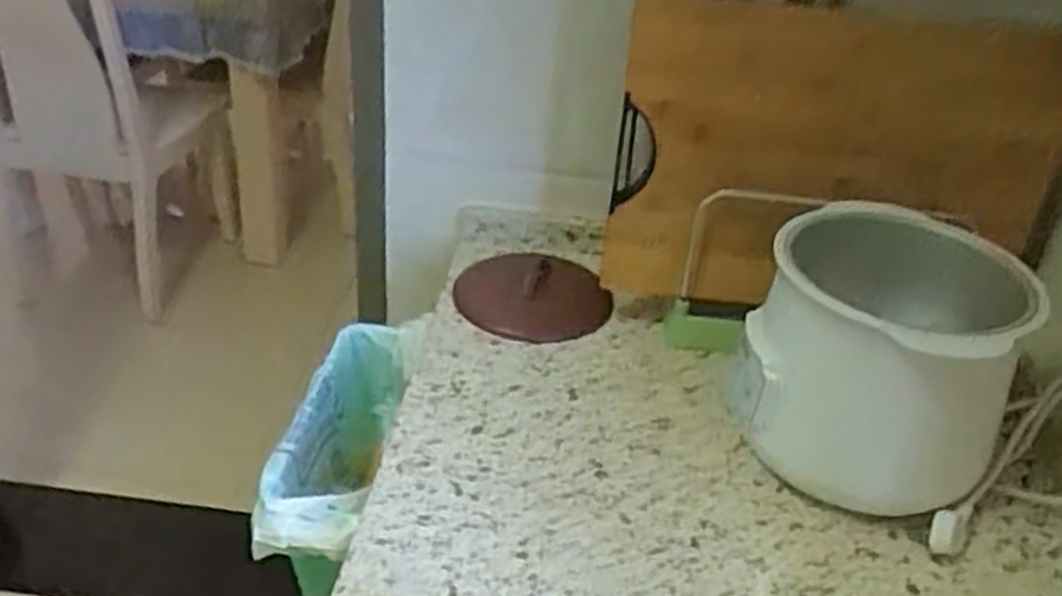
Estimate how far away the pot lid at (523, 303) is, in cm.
98.0
